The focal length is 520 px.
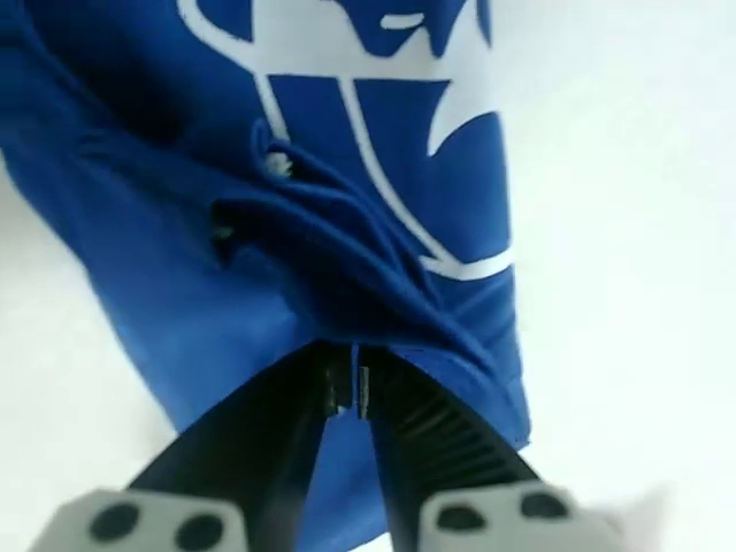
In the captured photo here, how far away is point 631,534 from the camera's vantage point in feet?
0.667

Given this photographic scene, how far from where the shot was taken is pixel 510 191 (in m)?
0.150

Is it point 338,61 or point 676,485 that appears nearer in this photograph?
point 338,61

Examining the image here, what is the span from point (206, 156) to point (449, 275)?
0.226ft

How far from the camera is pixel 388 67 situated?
0.419 feet

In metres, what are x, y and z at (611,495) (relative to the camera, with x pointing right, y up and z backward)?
(0.087, -0.082, -0.195)

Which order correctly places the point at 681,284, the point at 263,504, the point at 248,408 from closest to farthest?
the point at 263,504 < the point at 248,408 < the point at 681,284

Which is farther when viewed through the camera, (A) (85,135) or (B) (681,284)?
(B) (681,284)

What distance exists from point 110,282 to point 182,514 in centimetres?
8.1

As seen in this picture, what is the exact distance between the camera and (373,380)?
0.119m

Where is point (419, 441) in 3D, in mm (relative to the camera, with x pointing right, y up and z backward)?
(7, -30, -94)

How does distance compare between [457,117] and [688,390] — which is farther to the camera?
[688,390]

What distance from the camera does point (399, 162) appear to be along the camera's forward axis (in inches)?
5.23

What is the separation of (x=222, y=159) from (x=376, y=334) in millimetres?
59

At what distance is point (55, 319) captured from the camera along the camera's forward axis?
14.4cm

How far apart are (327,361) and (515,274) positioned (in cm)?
6.8

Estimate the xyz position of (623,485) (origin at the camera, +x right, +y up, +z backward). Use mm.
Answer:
(91, -78, -194)

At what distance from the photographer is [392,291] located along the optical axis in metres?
0.135

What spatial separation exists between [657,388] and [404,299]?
10.6 centimetres

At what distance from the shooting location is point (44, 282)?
0.140 metres

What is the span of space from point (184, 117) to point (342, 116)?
0.037m

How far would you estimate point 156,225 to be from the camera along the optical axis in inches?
4.99

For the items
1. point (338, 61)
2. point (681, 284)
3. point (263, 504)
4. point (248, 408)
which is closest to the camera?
point (263, 504)
